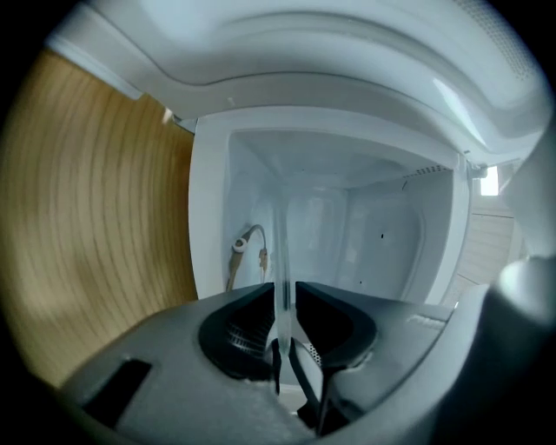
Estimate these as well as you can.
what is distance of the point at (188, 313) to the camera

5.0 centimetres

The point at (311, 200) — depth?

25.3 centimetres

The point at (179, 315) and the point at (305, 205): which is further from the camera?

the point at (305, 205)

